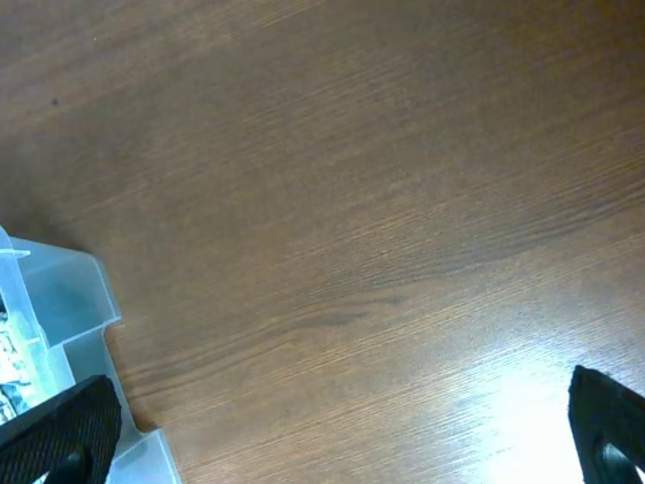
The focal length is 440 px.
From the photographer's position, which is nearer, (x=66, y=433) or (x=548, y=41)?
(x=66, y=433)

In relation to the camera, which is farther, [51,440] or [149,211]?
[149,211]

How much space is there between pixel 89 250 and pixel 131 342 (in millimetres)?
91

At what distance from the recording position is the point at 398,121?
1.266ft

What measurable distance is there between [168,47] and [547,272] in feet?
1.294

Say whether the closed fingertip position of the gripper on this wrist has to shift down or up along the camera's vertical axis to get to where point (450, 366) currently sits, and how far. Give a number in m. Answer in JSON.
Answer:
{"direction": "down", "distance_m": 0.072}

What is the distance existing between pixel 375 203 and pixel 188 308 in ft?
0.621

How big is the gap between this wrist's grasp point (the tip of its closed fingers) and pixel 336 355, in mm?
292

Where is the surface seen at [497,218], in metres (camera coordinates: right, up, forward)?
(0.153, 0.021, 0.378)

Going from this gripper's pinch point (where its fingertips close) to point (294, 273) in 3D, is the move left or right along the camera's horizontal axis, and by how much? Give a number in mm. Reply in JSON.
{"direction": "left", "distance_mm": 25}

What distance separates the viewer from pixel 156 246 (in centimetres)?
39.1

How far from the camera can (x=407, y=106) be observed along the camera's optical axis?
0.386m

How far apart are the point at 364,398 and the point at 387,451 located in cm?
4.9

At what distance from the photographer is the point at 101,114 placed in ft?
1.311

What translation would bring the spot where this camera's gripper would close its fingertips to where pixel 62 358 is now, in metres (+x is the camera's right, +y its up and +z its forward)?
(-0.164, -0.039, 0.179)

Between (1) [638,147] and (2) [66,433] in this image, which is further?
(1) [638,147]

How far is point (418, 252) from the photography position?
380mm

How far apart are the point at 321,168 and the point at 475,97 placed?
5.89 inches

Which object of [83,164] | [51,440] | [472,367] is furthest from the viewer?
[83,164]

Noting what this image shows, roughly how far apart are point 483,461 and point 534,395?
0.233 ft

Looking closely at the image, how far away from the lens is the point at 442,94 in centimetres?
38.5

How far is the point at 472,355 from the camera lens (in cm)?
37.4

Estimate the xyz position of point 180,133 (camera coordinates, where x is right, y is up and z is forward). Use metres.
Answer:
(-0.128, 0.098, 0.395)

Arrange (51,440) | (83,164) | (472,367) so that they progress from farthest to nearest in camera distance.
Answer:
(83,164)
(472,367)
(51,440)

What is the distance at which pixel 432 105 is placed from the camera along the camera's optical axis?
0.385 m

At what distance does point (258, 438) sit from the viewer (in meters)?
0.380

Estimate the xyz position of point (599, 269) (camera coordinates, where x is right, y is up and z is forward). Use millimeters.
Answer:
(239, -24, 372)
